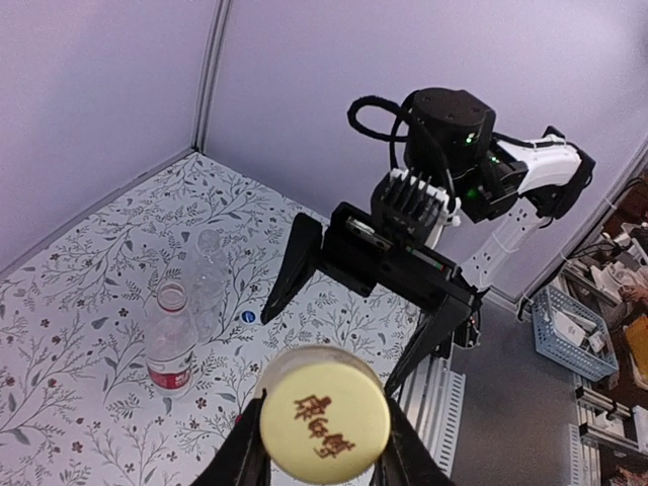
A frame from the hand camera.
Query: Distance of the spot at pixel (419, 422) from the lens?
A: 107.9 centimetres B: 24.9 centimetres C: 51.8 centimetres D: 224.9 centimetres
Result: C
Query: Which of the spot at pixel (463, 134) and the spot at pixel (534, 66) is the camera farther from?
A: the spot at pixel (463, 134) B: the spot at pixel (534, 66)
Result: B
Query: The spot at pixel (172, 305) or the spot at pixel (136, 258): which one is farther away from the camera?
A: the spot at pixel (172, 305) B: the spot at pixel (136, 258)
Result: B
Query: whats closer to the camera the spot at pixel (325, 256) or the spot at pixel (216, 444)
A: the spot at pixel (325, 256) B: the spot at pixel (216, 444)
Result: A
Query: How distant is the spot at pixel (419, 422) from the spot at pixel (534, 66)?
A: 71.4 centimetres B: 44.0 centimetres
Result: A
